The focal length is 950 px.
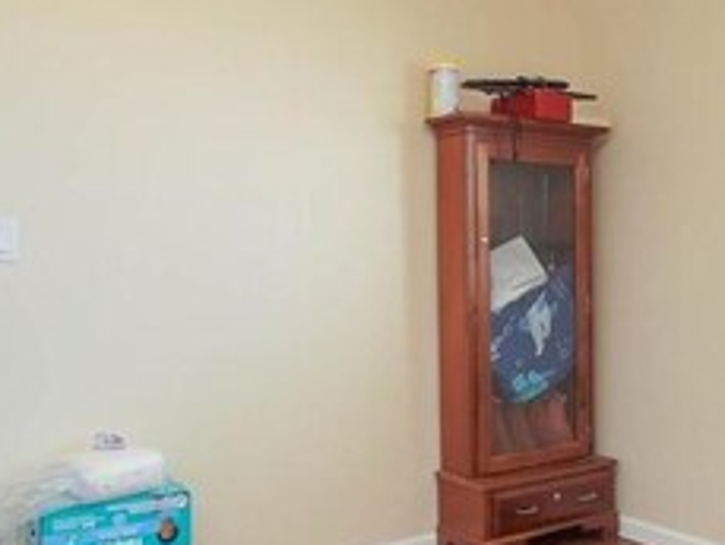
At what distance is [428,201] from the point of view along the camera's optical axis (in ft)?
11.6

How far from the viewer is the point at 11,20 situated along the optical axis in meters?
2.93

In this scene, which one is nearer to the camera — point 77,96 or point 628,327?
point 77,96

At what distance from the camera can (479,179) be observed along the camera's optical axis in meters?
3.36

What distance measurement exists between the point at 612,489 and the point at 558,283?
83 cm

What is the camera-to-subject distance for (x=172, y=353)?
3084mm

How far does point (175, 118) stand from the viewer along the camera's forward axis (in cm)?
313

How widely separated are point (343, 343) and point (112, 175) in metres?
0.90

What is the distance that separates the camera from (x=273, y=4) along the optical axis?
3.30 m

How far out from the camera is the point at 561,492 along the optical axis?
3.39m

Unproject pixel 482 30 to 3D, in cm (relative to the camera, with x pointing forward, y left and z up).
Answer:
(368, -48, 91)

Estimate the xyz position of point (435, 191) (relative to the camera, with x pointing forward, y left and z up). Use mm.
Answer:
(3555, -289, 290)

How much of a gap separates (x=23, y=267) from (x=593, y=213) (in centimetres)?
199

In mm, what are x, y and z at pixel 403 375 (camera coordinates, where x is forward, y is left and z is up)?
(3468, -165, -379)

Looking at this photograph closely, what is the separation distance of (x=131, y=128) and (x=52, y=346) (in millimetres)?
680

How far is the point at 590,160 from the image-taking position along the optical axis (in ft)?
11.9

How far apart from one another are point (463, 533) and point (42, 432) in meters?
1.39

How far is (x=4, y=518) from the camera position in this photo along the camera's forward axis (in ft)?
9.00

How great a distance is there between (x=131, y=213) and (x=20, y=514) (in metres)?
0.91
